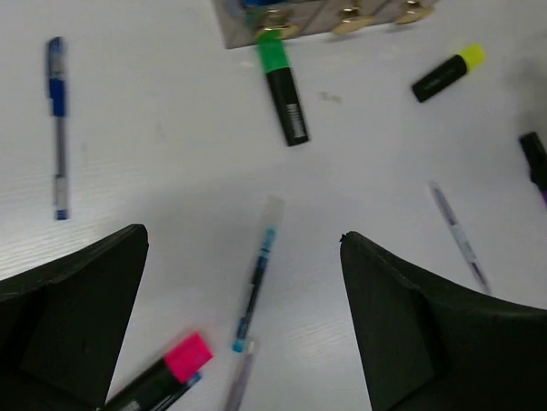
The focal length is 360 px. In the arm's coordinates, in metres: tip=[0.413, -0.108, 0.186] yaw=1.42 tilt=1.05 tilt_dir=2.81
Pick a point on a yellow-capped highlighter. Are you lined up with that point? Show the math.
Yellow-capped highlighter: at (462, 63)
Going straight down, the gripper lands at: (190, 240)
Error right in the picture ≈ 0.299 m
Error up in the picture ≈ 0.206 m
Picture right, in the arm's axes = (cos(yaw), sin(yaw)) = (cos(1.42), sin(1.42)) = (0.150, 0.989)
Picture up, in the arm's axes = (-sin(yaw), cos(yaw)) = (-0.989, 0.150)
Move = error right × picture right + error up × picture up = 0.299 × (0.150, 0.989) + 0.206 × (-0.989, 0.150) = (-0.159, 0.327) m
Goal = tip + move = (0.413, -0.108) + (-0.159, 0.327) = (0.254, 0.219) m
Distance to move = √((-0.159)² + 0.327²) = 0.364 m
Lined up (within 0.02 m)? 0.364 ≥ 0.02, so no
